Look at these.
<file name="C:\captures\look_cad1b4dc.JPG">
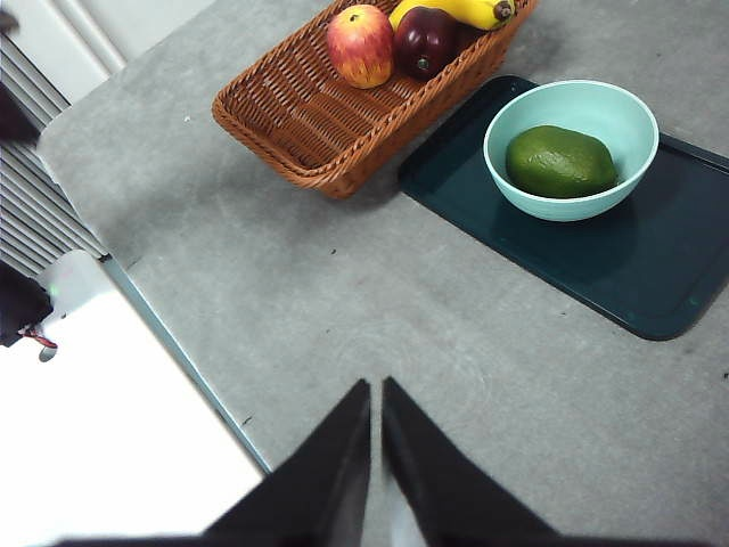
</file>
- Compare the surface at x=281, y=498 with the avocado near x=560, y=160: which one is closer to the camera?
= surface at x=281, y=498
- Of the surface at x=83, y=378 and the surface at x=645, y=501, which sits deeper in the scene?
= surface at x=83, y=378
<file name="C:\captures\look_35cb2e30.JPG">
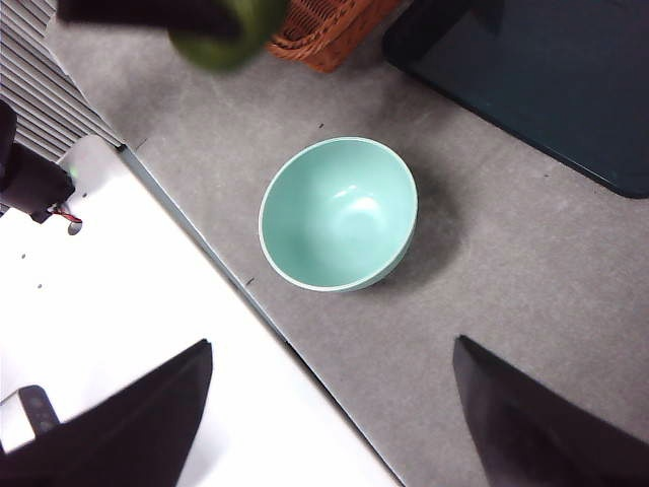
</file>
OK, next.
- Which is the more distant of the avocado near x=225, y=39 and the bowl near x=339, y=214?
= bowl
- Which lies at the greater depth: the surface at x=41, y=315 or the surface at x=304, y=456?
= surface at x=41, y=315
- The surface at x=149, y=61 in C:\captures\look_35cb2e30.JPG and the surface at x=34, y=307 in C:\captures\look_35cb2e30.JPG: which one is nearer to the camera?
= surface at x=34, y=307 in C:\captures\look_35cb2e30.JPG
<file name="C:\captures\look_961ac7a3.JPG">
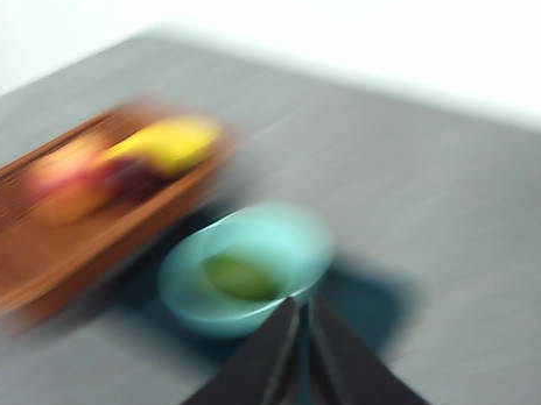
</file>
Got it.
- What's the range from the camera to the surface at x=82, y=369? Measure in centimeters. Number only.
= 45.9
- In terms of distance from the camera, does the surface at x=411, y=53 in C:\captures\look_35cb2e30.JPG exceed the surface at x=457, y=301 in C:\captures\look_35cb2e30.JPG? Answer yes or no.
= yes
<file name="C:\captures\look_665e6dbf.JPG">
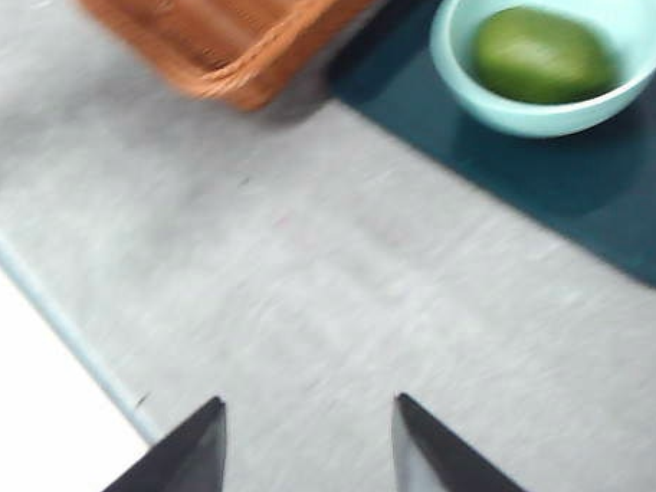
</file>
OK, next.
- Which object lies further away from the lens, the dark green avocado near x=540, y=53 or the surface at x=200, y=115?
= surface at x=200, y=115
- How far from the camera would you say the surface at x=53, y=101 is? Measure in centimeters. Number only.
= 52.3
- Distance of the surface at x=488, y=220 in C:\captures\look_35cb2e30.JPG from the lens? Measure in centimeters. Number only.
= 34.4
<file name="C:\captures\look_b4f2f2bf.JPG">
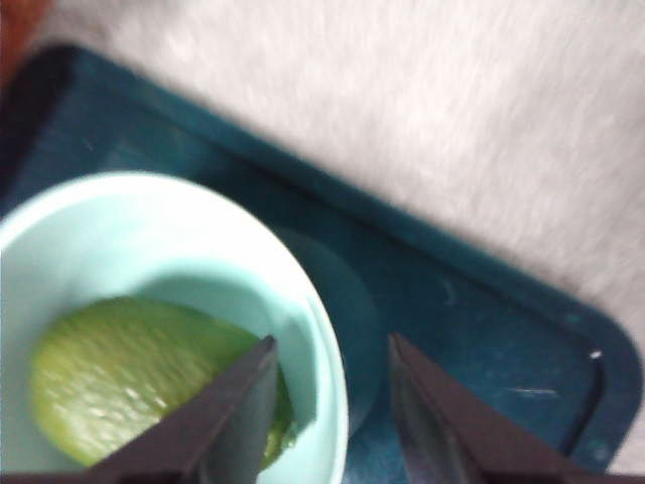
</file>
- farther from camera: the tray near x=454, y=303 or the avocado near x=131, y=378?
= tray
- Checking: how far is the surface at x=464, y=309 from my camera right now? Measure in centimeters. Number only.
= 16.1
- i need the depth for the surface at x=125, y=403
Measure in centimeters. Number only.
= 12.2
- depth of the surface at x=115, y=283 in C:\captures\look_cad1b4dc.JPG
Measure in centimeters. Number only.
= 50.8
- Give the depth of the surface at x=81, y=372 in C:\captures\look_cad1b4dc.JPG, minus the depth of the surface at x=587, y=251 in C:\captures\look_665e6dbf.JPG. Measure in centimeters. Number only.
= 9.9
